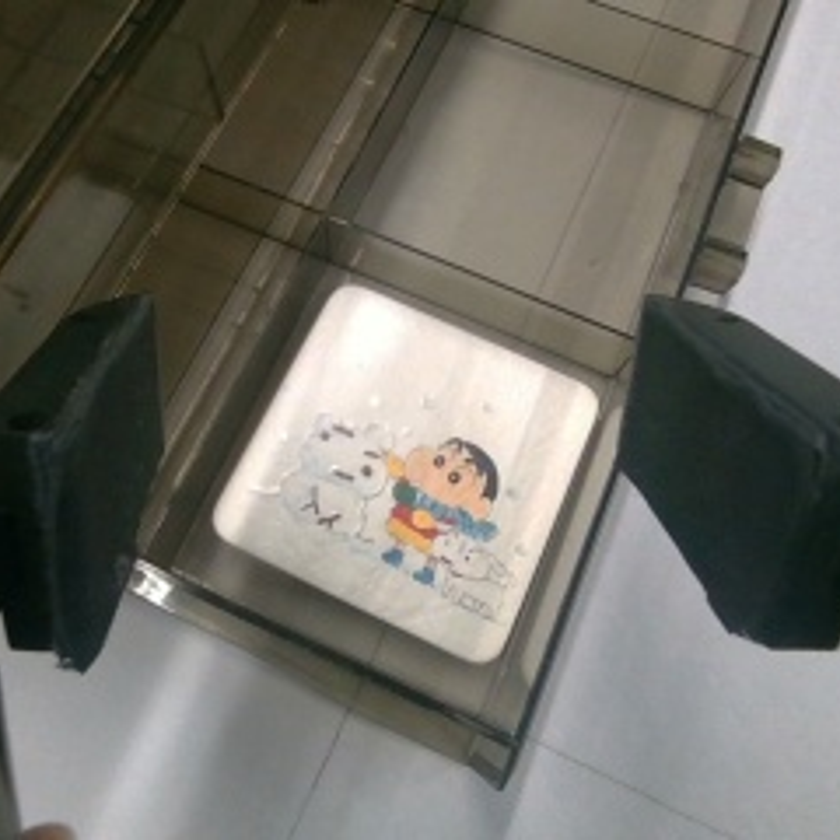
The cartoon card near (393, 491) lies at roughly 14.8 cm from the camera.
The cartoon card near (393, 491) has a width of 5.9 cm.
